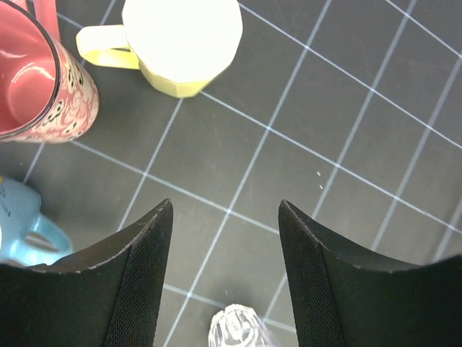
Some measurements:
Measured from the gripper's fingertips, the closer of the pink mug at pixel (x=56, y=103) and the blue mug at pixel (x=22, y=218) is the pink mug.
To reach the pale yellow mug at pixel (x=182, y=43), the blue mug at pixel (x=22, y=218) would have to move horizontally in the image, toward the right.
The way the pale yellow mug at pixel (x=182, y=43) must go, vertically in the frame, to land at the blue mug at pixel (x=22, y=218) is down.
